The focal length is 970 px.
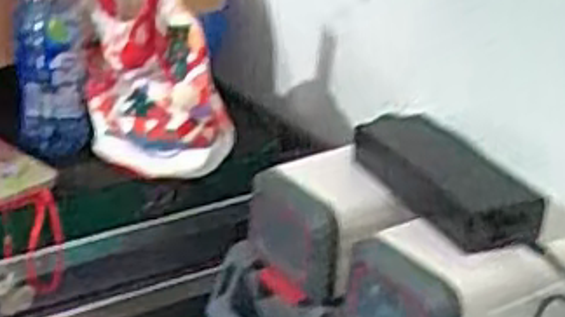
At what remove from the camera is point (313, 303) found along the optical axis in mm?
842

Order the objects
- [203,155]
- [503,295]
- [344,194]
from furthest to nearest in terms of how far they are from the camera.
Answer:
[203,155] > [344,194] > [503,295]

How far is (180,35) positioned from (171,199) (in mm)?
159

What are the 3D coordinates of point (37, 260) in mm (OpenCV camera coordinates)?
(-220, 92, 853)

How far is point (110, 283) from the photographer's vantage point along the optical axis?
37.11 inches

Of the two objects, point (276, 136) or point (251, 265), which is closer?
point (251, 265)

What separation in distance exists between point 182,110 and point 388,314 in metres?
0.266

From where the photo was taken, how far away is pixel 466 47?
3.504 feet

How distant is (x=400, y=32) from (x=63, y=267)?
1.395 feet

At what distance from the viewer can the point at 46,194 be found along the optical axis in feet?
2.854

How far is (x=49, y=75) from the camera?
86.9 centimetres

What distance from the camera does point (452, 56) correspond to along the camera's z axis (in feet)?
3.507

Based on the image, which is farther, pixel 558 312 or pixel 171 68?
pixel 171 68

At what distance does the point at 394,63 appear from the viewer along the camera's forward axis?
1055 mm

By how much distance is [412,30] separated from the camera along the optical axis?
3.429 ft

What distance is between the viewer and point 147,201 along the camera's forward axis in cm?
93.6

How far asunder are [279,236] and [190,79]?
164 millimetres

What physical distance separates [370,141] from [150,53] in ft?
0.733

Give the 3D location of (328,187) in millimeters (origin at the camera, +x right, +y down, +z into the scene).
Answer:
(38, 24, 824)

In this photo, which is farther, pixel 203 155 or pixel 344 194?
pixel 203 155

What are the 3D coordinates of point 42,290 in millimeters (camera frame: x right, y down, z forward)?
(-222, 122, 879)

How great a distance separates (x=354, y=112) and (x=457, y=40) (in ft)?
0.421

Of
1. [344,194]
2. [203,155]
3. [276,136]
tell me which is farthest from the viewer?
[276,136]
